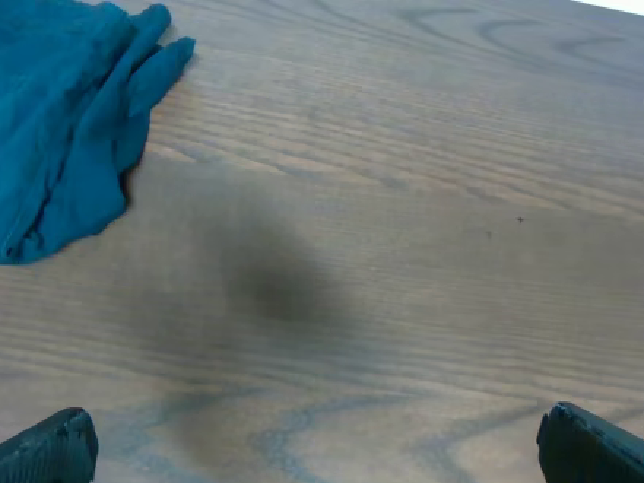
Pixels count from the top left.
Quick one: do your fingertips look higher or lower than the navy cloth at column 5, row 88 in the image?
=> lower
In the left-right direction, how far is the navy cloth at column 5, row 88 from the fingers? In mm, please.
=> left by 237
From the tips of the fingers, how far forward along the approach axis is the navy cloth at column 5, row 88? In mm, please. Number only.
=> 305
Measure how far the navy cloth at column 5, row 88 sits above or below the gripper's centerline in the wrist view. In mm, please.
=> up by 35
